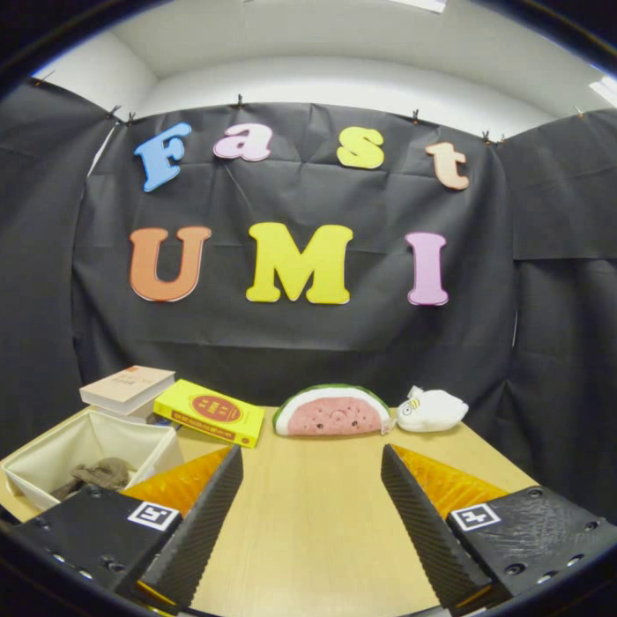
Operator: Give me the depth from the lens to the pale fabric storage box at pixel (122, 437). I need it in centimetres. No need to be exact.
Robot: 35 centimetres
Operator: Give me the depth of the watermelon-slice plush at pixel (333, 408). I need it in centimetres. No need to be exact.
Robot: 65 centimetres
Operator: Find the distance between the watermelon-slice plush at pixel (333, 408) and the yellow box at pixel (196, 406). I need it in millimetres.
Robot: 337 millimetres
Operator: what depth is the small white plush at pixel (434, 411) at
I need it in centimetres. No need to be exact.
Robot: 65 centimetres
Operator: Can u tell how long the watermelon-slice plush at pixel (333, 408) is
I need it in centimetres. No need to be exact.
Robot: 27 centimetres
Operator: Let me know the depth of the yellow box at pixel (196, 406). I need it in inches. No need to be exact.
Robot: 24 inches
